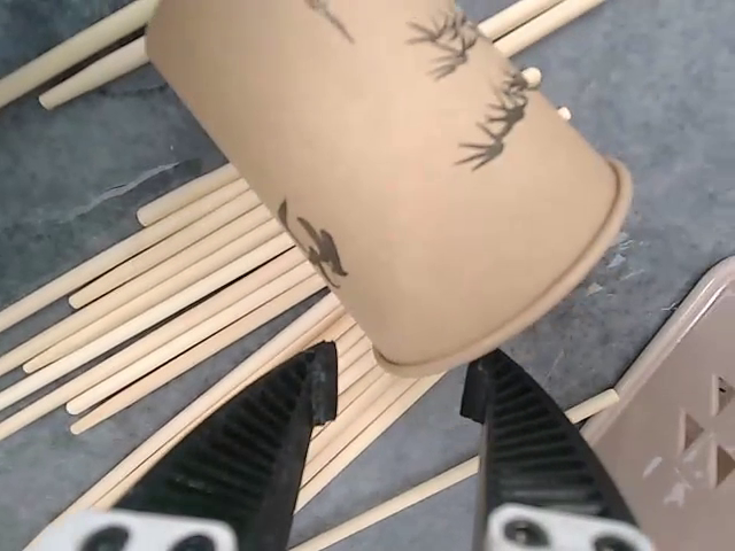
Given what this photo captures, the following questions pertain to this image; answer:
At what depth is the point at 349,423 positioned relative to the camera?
0.20m

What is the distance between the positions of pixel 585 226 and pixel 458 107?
0.104ft

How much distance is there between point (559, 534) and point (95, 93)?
16.2 centimetres

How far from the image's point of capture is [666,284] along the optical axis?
191 mm

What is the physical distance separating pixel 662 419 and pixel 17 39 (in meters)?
0.24

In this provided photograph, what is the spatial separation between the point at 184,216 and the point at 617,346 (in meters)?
0.16

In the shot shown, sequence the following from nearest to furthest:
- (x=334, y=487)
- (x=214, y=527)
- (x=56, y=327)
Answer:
(x=214, y=527) → (x=56, y=327) → (x=334, y=487)

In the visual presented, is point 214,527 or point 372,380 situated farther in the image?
point 372,380

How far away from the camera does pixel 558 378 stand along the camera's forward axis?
0.664 ft

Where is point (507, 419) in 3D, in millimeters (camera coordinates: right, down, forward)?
(25, 28, 102)

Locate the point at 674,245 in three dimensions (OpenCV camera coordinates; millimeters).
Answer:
(105, -11, 186)

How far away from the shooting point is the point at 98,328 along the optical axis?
0.17 metres

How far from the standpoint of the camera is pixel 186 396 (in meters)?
0.19

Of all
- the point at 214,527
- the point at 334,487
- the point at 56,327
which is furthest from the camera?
the point at 334,487

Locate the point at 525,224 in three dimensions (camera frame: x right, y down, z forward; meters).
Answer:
(0.027, -0.009, 0.095)

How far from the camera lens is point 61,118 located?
6.08 inches

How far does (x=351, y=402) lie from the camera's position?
0.20 m

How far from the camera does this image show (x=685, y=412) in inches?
6.89

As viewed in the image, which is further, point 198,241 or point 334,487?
point 334,487

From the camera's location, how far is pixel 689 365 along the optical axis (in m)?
0.18

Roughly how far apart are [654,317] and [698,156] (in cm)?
6.0

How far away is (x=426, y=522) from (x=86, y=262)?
0.17 metres

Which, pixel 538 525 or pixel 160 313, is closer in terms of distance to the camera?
pixel 538 525
